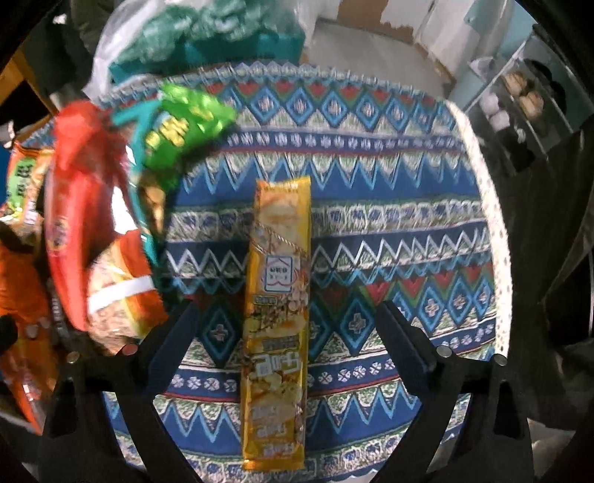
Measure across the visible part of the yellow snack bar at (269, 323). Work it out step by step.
Physical size: about 3.9 cm
Edge pixels: (243, 323), (308, 325)
Size in the image = sqrt((308 - 243)^2 + (325 - 323)^2) = 65 px
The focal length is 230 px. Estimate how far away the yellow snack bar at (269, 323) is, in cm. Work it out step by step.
Depth = focal length * physical size / size in the image = 230 * 3.9 / 65 = 13.8 cm
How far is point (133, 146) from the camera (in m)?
0.120
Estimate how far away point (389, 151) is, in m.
0.203
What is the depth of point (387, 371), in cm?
15.5
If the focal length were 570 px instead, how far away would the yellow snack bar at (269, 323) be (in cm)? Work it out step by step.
Depth = focal length * physical size / size in the image = 570 * 3.9 / 65 = 34.2 cm
